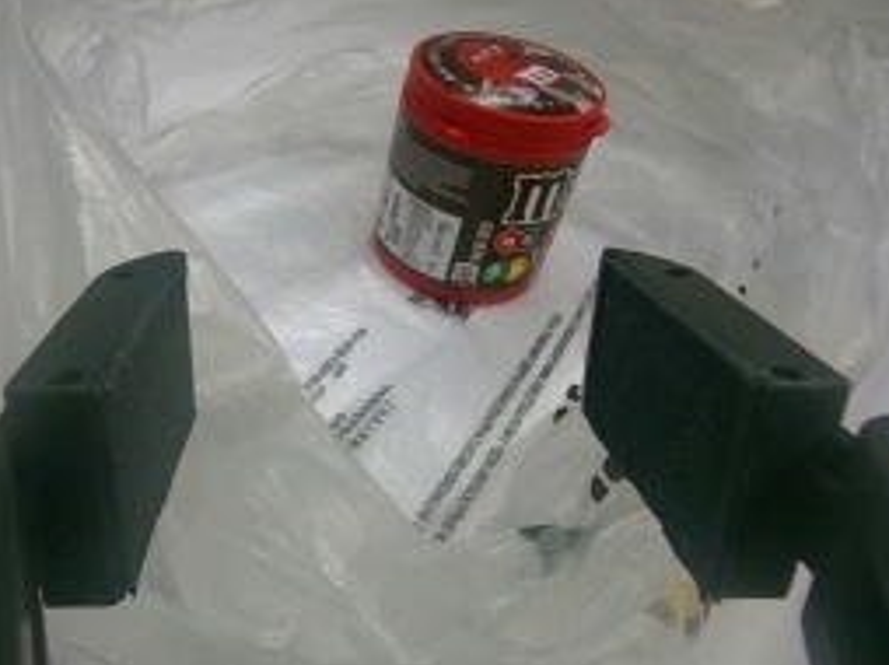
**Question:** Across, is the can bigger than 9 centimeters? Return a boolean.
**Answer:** false

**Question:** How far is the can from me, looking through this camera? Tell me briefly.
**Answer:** Roughly 23.1 centimeters from the viewpoint.

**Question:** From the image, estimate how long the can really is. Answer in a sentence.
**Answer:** I'd put the can at 9.2 centimeters.

